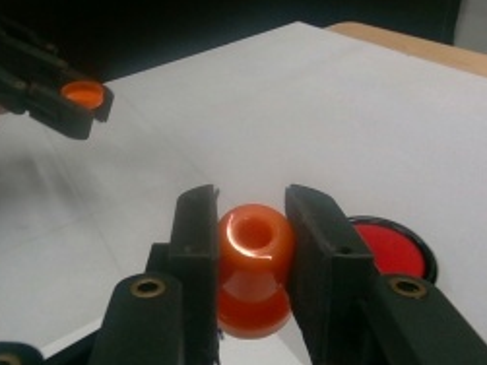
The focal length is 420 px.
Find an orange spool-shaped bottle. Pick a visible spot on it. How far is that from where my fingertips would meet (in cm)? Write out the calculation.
Where the fingertips would meet: pixel (247, 230), depth ≈ 11.2 cm
Orange spool-shaped bottle: pixel (257, 237), depth ≈ 8.6 cm
Forward = object depth − fingertip depth = 8.6 − 11.2 = -2.6 cm
Right of the fingertips ≈ 0.0 cm
Down from the fingertips ≈ 0.0 cm
Distance = √(forward² + right² + down²) = √((-2.6)² + 0.0² + 0.0²) = 2.6 cm
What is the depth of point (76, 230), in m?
0.304
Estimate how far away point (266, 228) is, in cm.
8.6
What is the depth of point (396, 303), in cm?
6.3
